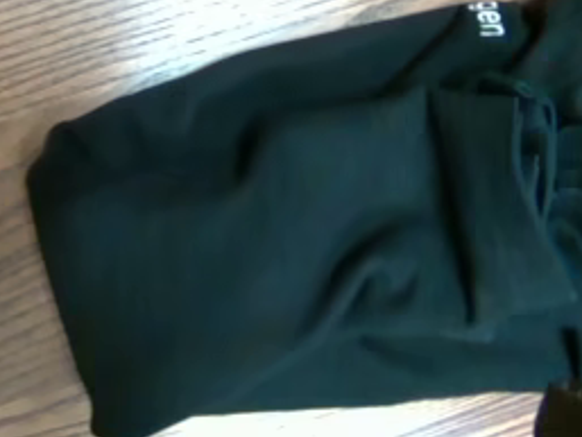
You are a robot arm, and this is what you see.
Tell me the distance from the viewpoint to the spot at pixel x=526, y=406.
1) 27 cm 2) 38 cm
2)
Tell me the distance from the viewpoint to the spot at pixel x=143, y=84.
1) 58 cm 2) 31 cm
2)
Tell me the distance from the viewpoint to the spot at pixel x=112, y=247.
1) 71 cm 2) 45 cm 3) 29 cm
3)
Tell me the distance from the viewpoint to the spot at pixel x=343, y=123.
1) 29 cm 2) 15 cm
1)
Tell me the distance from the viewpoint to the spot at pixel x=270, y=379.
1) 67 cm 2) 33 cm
2)
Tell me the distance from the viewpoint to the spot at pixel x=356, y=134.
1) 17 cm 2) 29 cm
2)
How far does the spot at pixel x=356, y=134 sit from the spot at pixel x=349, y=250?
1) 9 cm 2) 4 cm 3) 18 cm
2)
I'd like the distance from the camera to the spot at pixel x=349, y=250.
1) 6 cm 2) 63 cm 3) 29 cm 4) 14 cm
3)
